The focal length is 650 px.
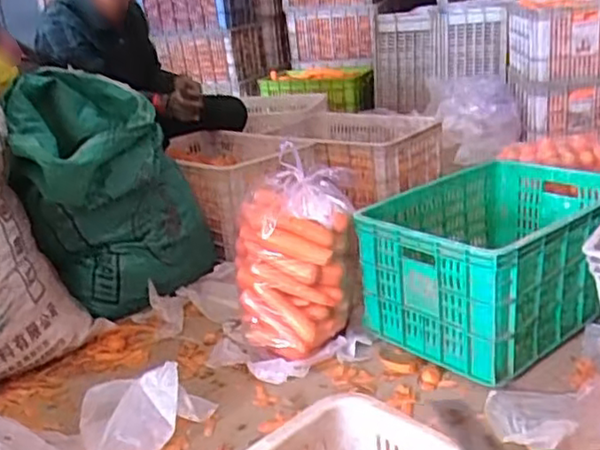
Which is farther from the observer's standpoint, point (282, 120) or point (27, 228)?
point (282, 120)

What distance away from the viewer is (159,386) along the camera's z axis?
1096 mm

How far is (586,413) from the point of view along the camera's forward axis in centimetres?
95.8

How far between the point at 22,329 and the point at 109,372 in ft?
0.616

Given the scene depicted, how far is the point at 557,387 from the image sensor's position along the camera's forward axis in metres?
1.109

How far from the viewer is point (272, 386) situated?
3.924ft

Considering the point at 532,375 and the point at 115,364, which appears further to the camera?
the point at 115,364

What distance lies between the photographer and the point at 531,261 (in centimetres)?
109.7

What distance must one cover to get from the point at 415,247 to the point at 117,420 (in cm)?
58.6

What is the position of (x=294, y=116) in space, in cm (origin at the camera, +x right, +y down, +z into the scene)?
(-1.9, -40.0, 241.5)

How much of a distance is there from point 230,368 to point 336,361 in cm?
21.0

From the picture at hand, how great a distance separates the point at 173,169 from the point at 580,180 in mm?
928

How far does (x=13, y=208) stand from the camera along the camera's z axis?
1.366m

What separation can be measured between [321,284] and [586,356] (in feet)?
1.638

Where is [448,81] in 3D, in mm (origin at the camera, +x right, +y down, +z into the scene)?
(632, -607, 2768)

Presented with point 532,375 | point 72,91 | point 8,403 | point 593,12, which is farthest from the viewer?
point 593,12

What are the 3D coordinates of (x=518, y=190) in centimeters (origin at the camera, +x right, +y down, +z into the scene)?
(50.9, -8.2, 152.0)

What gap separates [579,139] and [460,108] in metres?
1.019

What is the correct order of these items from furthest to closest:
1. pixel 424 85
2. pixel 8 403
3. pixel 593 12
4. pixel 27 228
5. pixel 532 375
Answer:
pixel 424 85, pixel 593 12, pixel 27 228, pixel 8 403, pixel 532 375

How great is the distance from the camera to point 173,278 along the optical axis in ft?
5.069

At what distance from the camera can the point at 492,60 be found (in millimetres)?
2695

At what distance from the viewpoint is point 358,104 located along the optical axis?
292.2 centimetres

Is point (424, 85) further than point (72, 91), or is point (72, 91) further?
point (424, 85)
